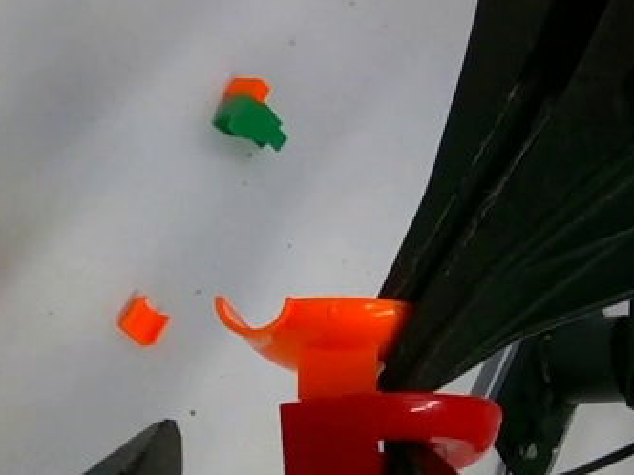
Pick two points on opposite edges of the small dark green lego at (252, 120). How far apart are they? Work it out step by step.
Actual span ~ 3.6 cm
Endpoints: (218, 108), (286, 133)
Span in pixels = sqrt((286 - 218)**2 + (133 - 108)**2) = 72 px
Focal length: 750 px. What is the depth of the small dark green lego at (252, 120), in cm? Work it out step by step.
Distance = focal length * actual span / span in pixels = 750 * 3.6 / 72 = 37.5 cm
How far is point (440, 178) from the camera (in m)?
0.133
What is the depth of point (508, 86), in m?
0.118
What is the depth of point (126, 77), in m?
0.341
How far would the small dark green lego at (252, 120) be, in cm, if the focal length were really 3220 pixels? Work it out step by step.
Distance = focal length * actual span / span in pixels = 3220 * 3.6 / 72 = 161.0 cm
